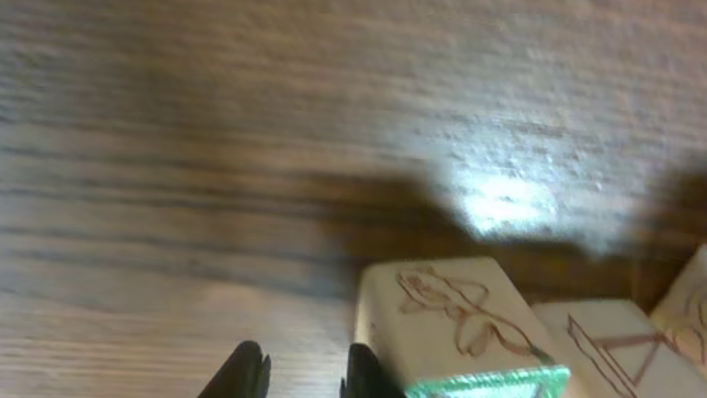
distance camera the point at [460, 217]
Tell me briefly. Answer: Close to 10.4 centimetres.
distance camera the point at [71, 94]
Tell me briefly. Answer: Close to 7.4 centimetres.
distance camera the point at [226, 103]
Tell me briefly. Answer: Close to 8.1 centimetres.
distance camera the point at [592, 111]
Tell me briefly. Answer: Close to 9.7 centimetres.
